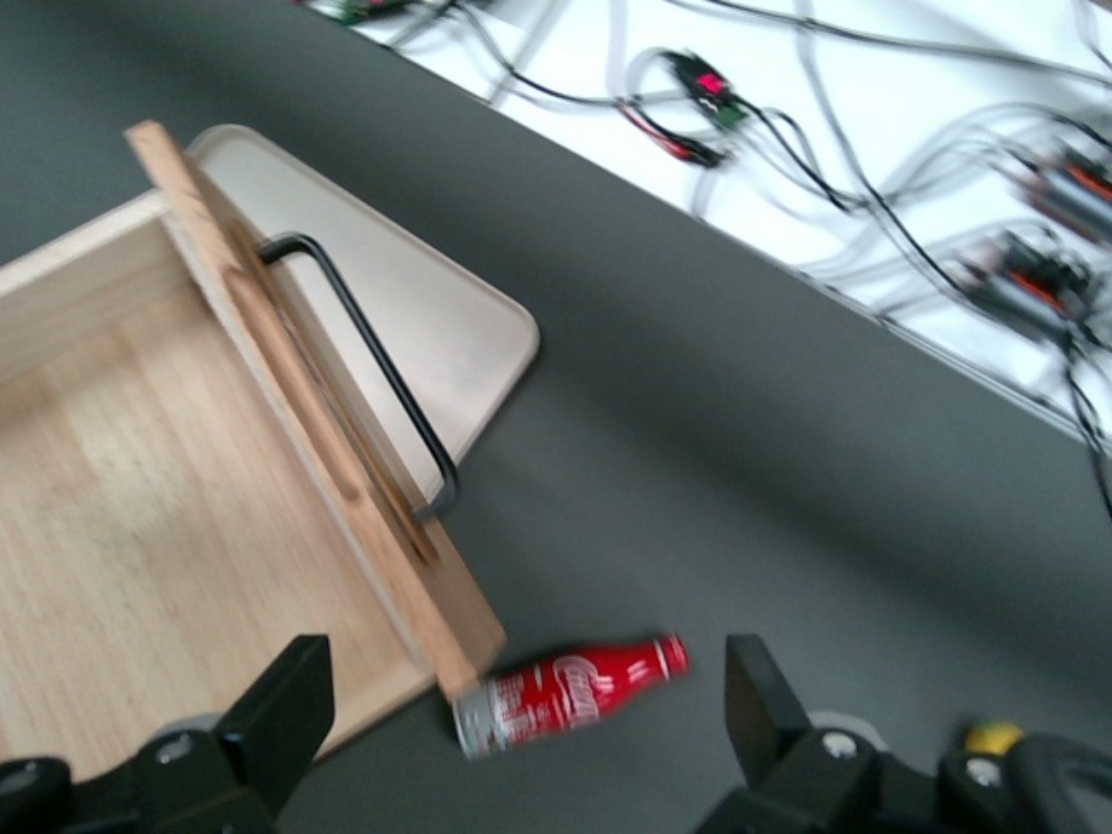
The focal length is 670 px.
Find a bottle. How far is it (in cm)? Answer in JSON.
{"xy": [569, 690], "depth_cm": 52.7}
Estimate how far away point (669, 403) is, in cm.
60.9
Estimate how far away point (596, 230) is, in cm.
63.4
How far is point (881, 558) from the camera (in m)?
0.587
